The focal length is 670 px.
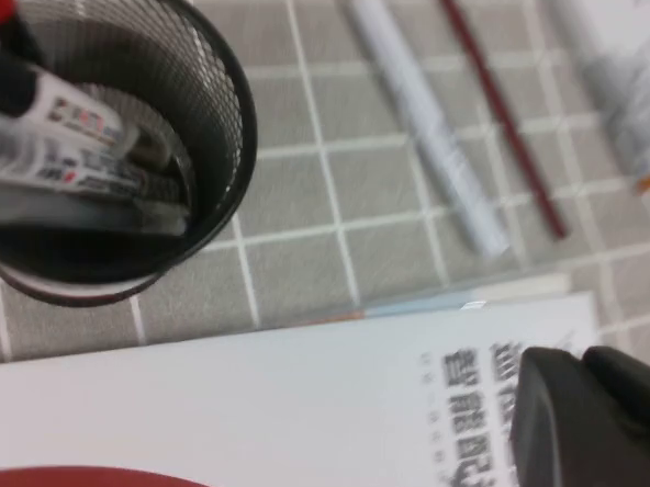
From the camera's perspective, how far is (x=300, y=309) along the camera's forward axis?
1.003ft

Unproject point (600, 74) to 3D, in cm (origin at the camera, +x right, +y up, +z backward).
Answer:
(16.0, 9.9, -39.3)

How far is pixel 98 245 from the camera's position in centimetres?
26.6

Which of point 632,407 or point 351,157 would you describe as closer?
point 632,407

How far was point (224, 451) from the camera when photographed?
0.907 feet

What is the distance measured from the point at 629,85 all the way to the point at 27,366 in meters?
0.349

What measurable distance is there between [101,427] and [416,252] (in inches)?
6.49

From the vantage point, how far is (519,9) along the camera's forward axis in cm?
38.8

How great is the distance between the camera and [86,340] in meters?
0.273

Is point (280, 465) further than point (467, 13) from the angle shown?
No

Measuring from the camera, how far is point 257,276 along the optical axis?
30.3cm

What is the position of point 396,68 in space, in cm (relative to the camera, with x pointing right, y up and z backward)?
(3.7, 8.9, -34.4)

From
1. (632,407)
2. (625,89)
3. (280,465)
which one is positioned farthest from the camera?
(625,89)

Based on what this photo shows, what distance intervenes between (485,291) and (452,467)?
0.088m

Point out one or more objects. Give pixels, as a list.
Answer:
- holder (211, 117)

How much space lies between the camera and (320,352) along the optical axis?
0.984 ft

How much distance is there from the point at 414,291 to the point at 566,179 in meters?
0.116

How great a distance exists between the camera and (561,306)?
1.147ft
